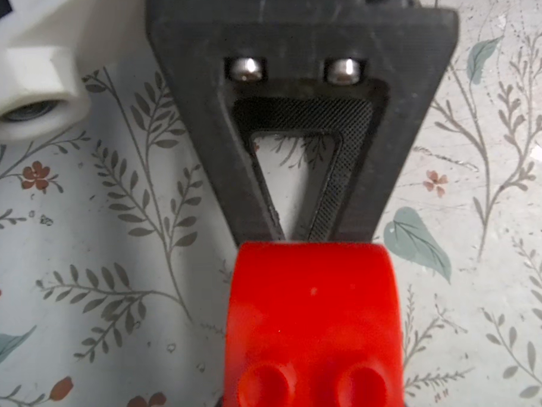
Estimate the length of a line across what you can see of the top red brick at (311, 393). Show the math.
Physical size: about 3.1 cm
Endpoints: (224, 393), (403, 393)
Apparent size = 403 - 224 = 179 px
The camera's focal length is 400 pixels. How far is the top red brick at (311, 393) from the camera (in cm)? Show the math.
Depth = focal length * physical size / apparent size = 400 * 3.1 / 179 = 6.9 cm
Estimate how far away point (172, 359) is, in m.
0.163
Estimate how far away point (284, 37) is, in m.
0.092
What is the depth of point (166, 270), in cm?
17.0
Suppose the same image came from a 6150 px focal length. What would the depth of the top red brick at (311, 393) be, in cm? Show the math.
Depth = focal length * physical size / apparent size = 6150 * 3.1 / 179 = 106.5 cm
